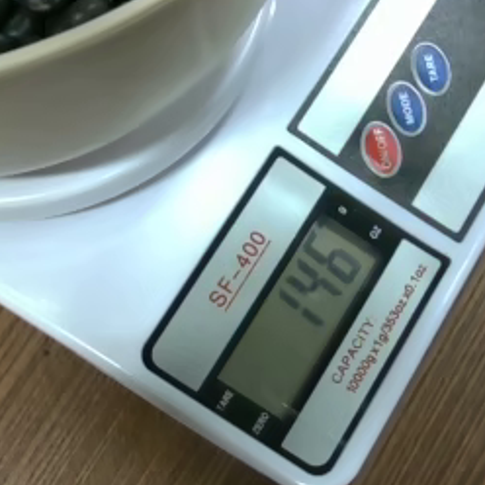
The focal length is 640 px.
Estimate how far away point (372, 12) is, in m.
0.18
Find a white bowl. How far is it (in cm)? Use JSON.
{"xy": [2, 116], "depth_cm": 9.6}
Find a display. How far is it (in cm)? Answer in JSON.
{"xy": [329, 270], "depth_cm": 16.5}
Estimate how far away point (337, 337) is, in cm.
16.3
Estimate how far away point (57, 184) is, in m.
0.15
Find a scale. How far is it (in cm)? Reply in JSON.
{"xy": [255, 276], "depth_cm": 16.3}
